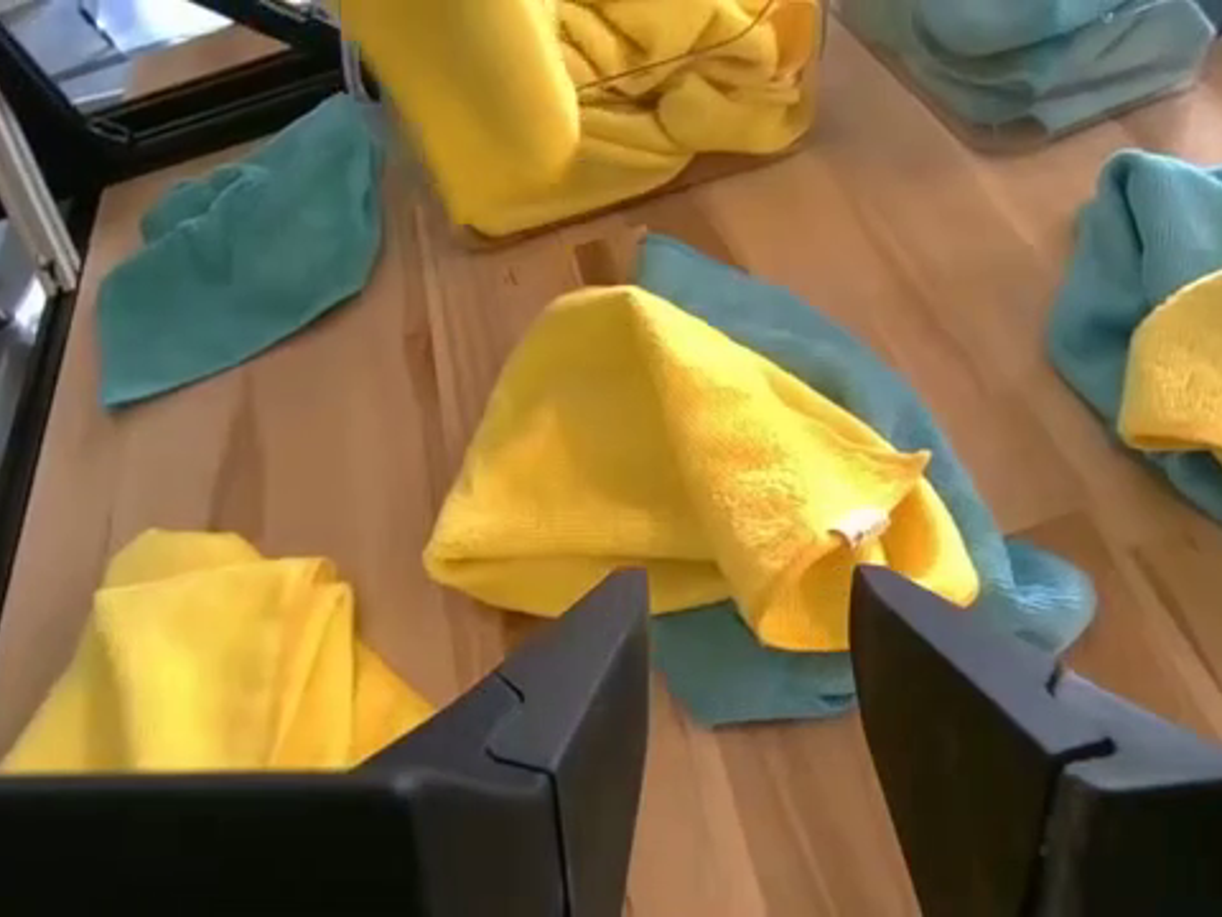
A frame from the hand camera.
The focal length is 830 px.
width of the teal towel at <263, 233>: 0.19 metres
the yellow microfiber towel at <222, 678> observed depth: 0.32 metres
